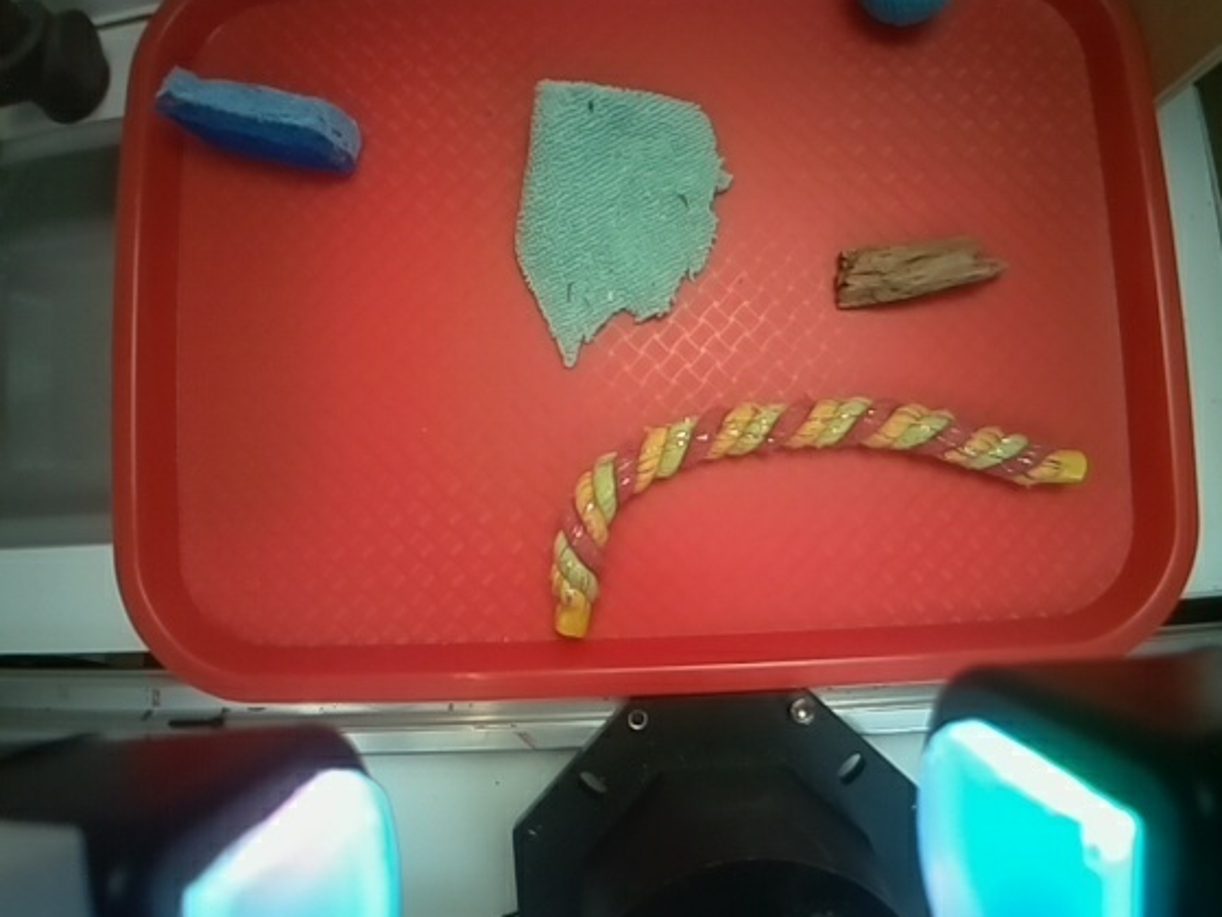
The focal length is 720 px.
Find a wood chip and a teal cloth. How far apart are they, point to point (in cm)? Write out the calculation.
Wood chip: at (917, 276), depth ≈ 26.8 cm
Teal cloth: at (616, 204), depth ≈ 26.9 cm
Offset across the image ≈ 11.6 cm
Depth offset = 26.9 - 26.8 = 0.1 cm
Total distance = √(offset across the image² + depth offset²) = √(11.6² + 0.1²) = 11.6 cm
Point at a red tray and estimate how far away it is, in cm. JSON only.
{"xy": [655, 651], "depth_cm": 25.9}
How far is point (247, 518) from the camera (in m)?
0.263
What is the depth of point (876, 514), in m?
0.270
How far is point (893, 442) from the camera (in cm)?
26.3
